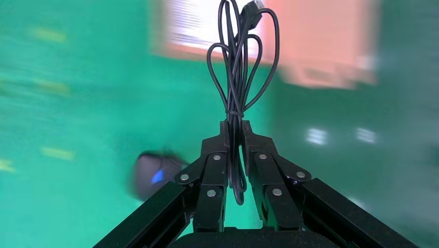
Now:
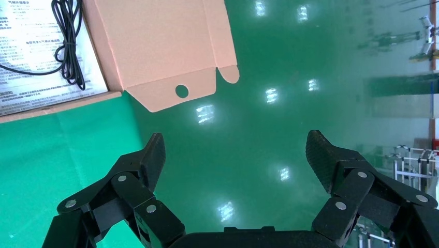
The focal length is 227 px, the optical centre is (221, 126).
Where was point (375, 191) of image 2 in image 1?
on the gripper
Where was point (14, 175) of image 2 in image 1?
[167, 101]
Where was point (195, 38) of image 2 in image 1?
[329, 31]
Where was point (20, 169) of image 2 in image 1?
[172, 98]
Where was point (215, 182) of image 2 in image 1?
hidden
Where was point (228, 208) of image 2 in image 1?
hidden
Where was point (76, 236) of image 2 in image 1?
on the gripper
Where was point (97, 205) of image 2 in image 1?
on the gripper
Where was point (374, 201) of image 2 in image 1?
on the gripper
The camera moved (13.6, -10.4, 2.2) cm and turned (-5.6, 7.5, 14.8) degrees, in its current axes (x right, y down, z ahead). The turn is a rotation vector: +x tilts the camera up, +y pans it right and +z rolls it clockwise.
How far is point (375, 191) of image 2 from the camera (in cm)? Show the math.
In image 1: it moves with the camera, so can't triangulate
Depth ≈ 9.8 cm
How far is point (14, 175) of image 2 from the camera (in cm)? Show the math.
In image 1: (167, 101)
Lens distortion: small
Without the rotation = (167, 101) rotated by (5.6, -7.5, -14.8) degrees = (126, 96)
Parallax in x = 126 − 14 = 112 px
Pixels from centre = 126 − 221 = -95 px
Depth = (focal length × move right − pixels from centre × move ahead) ÷ parallax = (227 × 13.6 − (-95) × 2.2) ÷ 112 = (3087.2 − (-209)) ÷ 112 = 3296.2 ÷ 112 = 29.4 cm
